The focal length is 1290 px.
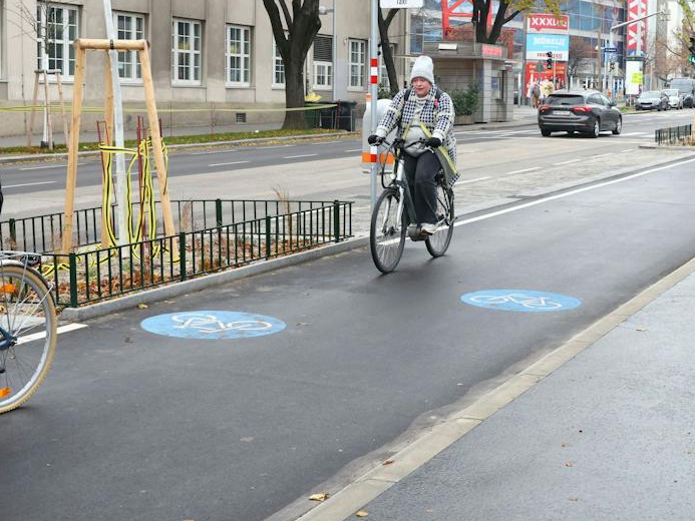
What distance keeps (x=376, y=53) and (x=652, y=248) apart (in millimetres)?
3571

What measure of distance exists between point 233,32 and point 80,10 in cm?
911

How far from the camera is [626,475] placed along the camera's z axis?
5.44 metres

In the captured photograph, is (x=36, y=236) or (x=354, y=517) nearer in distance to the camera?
(x=354, y=517)

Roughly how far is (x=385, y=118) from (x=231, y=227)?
1693 millimetres

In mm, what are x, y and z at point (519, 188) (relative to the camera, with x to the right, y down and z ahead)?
(2743, -1141, 20327)

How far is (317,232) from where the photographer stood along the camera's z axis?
13.1 meters

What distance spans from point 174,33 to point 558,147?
13.8 m

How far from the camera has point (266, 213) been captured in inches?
507

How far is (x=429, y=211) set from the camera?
11855 millimetres

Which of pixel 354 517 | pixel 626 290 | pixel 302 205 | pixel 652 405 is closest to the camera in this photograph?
pixel 354 517

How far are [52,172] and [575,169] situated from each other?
9743mm

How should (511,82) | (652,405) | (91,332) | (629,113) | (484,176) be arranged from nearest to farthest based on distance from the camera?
1. (652,405)
2. (91,332)
3. (484,176)
4. (511,82)
5. (629,113)

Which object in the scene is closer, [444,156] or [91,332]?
[91,332]

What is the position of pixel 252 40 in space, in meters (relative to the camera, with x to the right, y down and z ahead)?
(-3.29, -7.72, 45.69)

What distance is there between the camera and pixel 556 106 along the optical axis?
4122cm

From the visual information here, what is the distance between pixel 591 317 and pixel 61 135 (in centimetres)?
2686

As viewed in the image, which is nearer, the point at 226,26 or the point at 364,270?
the point at 364,270

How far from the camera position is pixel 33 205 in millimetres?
16921

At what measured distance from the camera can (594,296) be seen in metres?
10.3

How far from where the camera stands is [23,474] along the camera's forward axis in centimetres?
567

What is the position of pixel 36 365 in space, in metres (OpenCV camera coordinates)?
(-1.61, 0.54, 7.00)

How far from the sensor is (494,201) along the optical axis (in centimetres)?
1813
